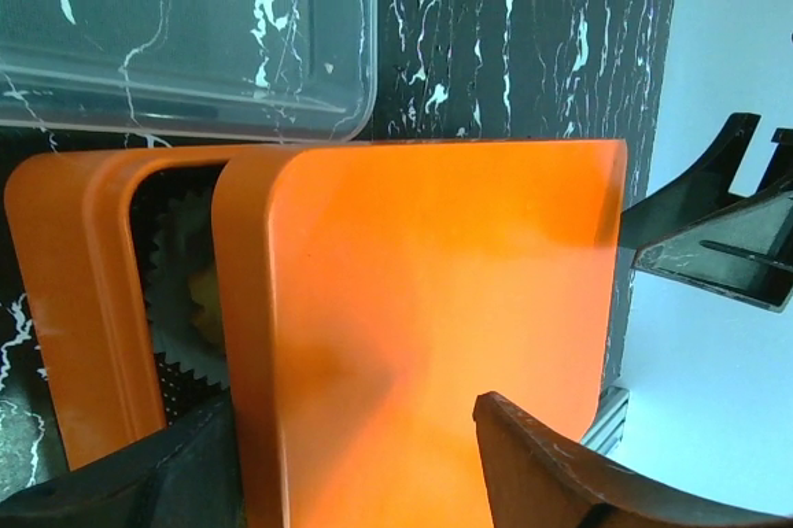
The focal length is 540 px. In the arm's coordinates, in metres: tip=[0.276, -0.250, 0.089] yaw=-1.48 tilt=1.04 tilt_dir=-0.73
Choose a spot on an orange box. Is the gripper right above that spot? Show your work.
Orange box: at (65, 317)
Spot straight below the gripper: (368, 403)
Gap right in the image ≈ -0.055 m
Gap up in the image ≈ 0.024 m
Image right, in the arm's axes = (cos(yaw), sin(yaw)) = (cos(-1.48), sin(-1.48)) = (0.091, -0.996)
Image up, in the arm's axes = (-sin(yaw), cos(yaw)) = (0.996, 0.091)
Move = gap right · image right + gap up · image up = -0.055 · (0.091, -0.996) + 0.024 · (0.996, 0.091) = (0.019, 0.057) m
Target = tip + move = (0.276, -0.250) + (0.019, 0.057) = (0.295, -0.193) m
Distance to move = √(0.019² + 0.057²) = 0.060 m
Lined up (within 0.02 m)? 0.060 ≥ 0.02, so no
